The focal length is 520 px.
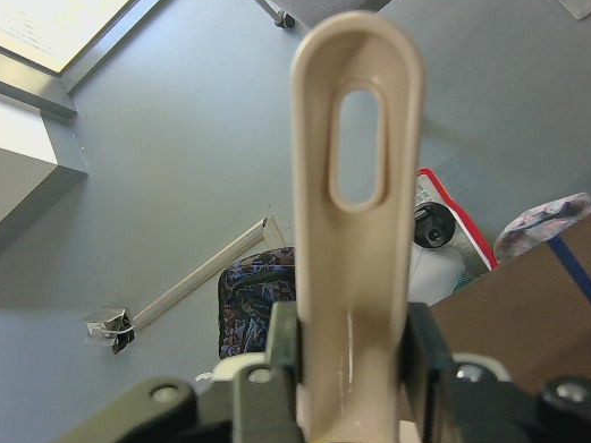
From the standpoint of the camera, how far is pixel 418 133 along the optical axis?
0.400 feet

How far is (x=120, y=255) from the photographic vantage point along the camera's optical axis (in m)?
1.832

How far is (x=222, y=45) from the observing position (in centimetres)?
178.0

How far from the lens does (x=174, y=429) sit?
98 mm

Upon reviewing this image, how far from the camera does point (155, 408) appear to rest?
0.097 m

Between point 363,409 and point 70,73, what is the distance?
232.7 centimetres

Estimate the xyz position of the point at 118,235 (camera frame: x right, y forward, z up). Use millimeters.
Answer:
(-620, 1859, -48)

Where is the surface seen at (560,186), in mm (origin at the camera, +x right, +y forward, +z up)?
(586, 1143, 78)

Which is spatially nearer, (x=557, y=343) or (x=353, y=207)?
(x=353, y=207)

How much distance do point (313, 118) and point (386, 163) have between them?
0.022m

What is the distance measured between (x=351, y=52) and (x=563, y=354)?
0.321m

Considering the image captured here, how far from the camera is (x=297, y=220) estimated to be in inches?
5.40

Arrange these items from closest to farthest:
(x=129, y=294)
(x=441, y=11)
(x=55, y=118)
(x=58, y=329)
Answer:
(x=441, y=11), (x=129, y=294), (x=58, y=329), (x=55, y=118)

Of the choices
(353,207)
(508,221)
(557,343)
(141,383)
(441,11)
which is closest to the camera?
(141,383)

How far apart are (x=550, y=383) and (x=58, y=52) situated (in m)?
2.446

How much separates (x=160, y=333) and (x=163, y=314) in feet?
0.199

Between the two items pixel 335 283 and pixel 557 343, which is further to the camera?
pixel 557 343

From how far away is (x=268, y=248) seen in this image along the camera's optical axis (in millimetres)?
1525

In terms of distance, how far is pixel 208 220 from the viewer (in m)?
1.658

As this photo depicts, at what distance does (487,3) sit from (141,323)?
4.561ft

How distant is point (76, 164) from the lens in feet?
6.639

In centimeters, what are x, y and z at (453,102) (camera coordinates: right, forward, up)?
(39.5, 130.2, 29.8)

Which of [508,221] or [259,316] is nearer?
[259,316]
